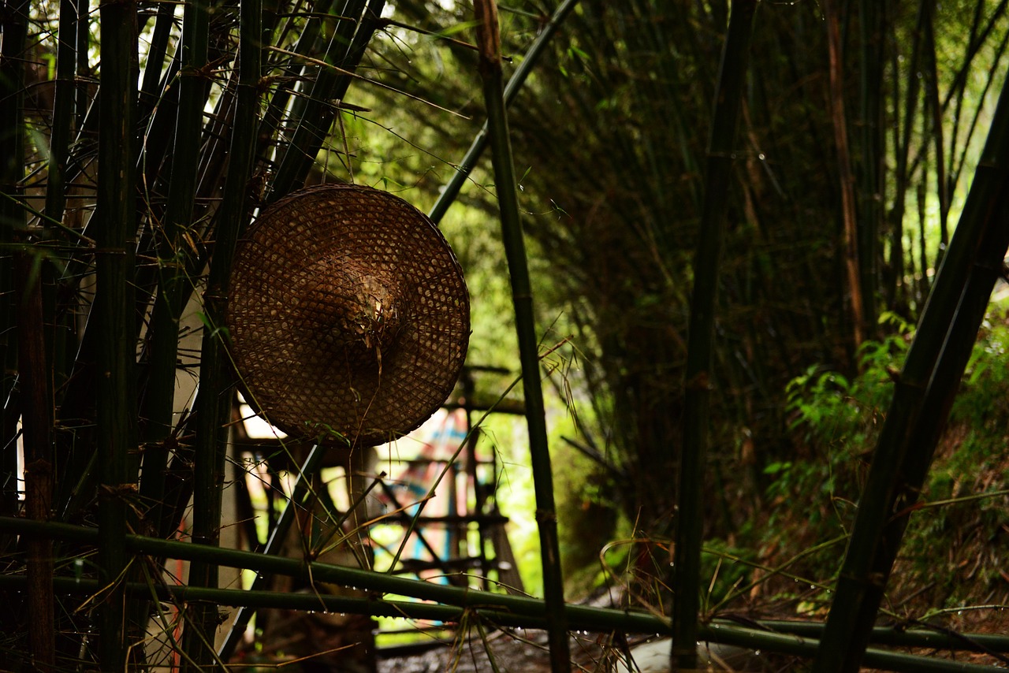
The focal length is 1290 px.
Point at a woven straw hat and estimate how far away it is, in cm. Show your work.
Pixel: (346, 316)
Opposite edges: (322, 187), (372, 443)
Size in the image = √((372 − 322)² + (443 − 187)²) = 261 px
True size ≈ 43.0 cm
Distance from the camera = focal length × true size ÷ size in the image = 1290 × 43.0 ÷ 261 = 212.5 cm
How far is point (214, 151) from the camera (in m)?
2.307
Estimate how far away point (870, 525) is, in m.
1.663
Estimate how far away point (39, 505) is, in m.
1.898
